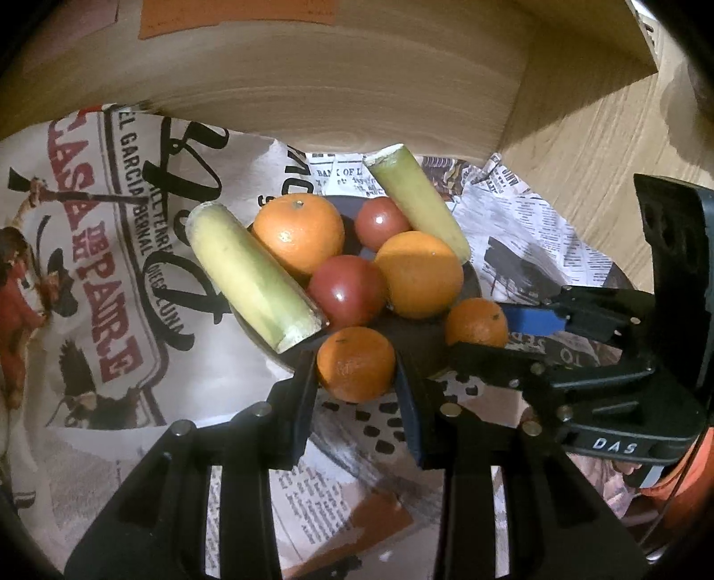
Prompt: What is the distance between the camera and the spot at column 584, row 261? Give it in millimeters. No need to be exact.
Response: 282mm

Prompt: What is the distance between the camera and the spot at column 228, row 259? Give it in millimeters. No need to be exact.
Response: 141mm

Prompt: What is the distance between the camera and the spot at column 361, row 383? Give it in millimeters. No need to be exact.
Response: 101mm

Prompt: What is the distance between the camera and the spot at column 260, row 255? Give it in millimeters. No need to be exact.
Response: 147mm

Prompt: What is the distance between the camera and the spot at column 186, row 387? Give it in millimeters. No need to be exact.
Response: 137mm

